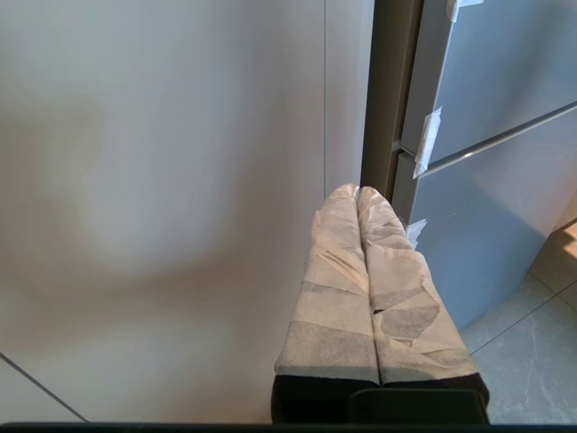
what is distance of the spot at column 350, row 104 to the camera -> 51.2 cm
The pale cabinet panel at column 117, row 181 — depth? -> 42.0 cm
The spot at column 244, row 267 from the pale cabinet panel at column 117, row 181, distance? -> 24.7 cm
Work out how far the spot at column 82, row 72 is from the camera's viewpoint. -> 34.4 cm
